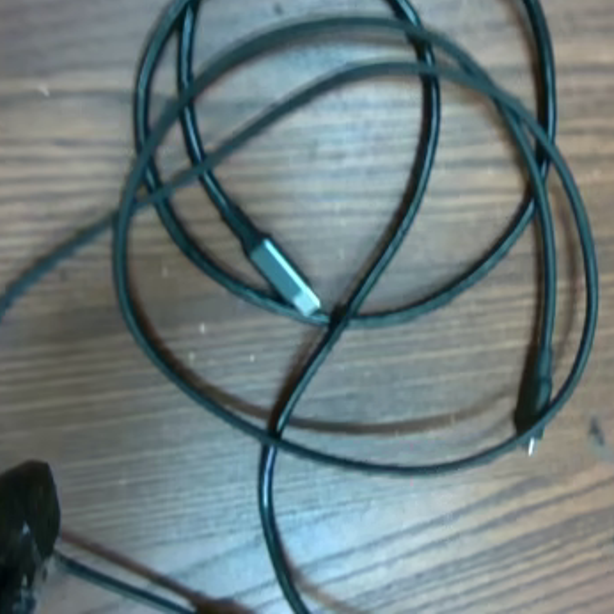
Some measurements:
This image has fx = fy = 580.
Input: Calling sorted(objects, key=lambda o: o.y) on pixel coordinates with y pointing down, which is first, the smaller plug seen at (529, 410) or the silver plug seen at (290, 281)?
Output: the silver plug
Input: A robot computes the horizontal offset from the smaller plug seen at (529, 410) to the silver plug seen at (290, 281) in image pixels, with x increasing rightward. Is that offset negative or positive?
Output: negative
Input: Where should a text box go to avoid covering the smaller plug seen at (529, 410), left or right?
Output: left
